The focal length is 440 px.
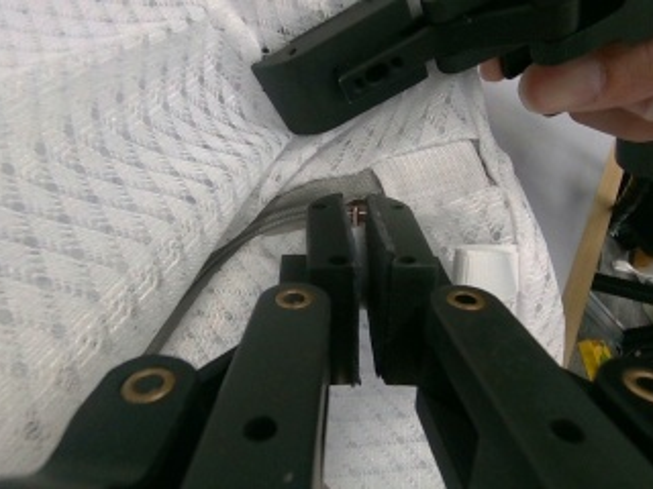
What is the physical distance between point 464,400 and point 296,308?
0.029m

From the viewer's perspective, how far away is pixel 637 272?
157.5cm

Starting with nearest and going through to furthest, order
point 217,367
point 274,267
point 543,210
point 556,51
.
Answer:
point 217,367 < point 556,51 < point 274,267 < point 543,210

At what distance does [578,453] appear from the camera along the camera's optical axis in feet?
0.152

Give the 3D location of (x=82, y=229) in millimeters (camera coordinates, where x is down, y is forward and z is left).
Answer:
(-4, 104, 58)

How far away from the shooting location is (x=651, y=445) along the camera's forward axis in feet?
0.169

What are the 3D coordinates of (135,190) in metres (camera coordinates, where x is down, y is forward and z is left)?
(-0.014, 0.113, 0.049)

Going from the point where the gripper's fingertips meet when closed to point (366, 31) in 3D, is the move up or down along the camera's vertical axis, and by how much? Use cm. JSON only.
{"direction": "up", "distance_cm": 4.3}

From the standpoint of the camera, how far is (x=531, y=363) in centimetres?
6.0

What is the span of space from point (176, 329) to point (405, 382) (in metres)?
0.055

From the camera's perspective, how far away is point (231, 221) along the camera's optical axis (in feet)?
0.413

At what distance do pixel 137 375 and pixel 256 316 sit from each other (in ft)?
0.063

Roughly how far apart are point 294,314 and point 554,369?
3.8cm

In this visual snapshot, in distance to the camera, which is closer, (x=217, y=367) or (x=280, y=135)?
(x=217, y=367)

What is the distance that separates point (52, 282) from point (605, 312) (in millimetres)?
1645

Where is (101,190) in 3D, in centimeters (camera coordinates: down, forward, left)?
(-1.3, 10.9, 5.6)

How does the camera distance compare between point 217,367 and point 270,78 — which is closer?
point 217,367

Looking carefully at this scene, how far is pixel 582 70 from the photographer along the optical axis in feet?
0.347

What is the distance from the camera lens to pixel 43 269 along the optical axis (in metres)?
0.098

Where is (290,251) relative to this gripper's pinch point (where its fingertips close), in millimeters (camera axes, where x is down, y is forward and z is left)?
(7, 17, 14)

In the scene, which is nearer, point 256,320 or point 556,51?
point 256,320

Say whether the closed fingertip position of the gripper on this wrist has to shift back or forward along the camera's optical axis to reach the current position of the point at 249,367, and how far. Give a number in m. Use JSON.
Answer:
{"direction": "back", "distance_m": 0.048}

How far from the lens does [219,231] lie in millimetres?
121

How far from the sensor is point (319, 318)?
0.071 m

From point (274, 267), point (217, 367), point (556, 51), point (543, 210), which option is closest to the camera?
point (217, 367)

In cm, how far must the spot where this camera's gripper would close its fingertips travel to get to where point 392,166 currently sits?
4.4

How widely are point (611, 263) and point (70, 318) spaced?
1791mm
